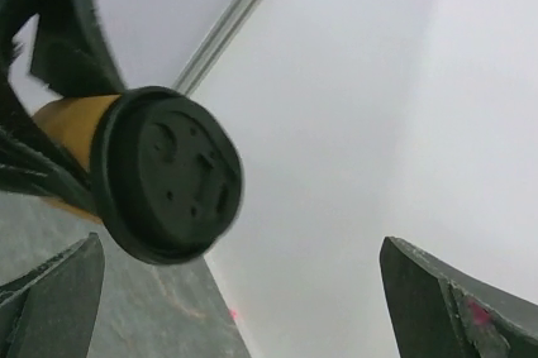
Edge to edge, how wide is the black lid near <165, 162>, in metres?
A grasp on the black lid near <165, 162> requires a jaw opening of about 0.078m.

